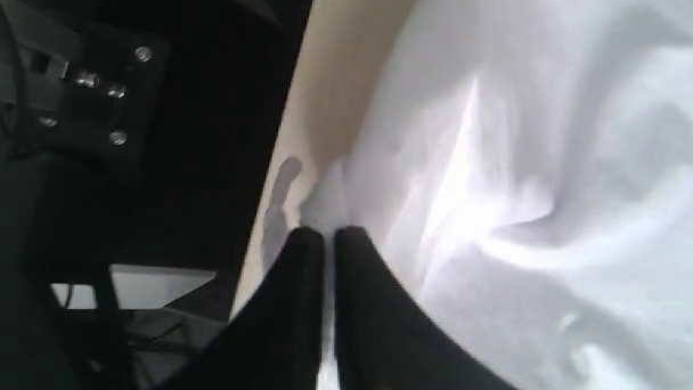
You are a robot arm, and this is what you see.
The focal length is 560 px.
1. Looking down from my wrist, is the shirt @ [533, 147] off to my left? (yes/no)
No
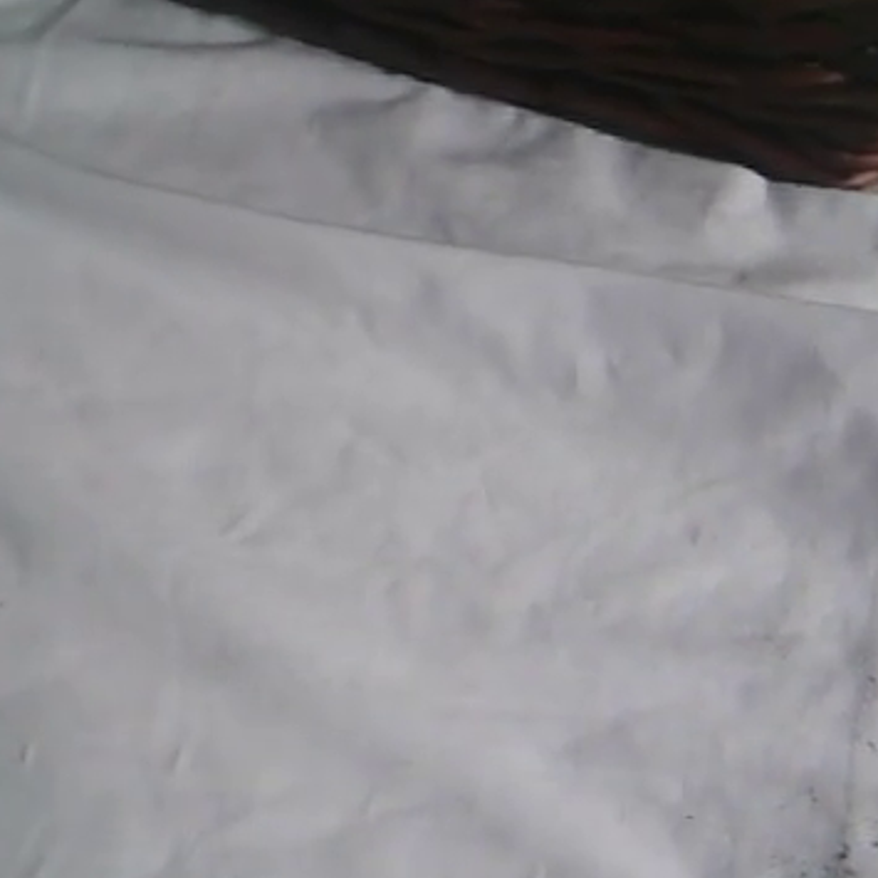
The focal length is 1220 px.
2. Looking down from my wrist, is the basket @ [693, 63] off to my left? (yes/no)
No
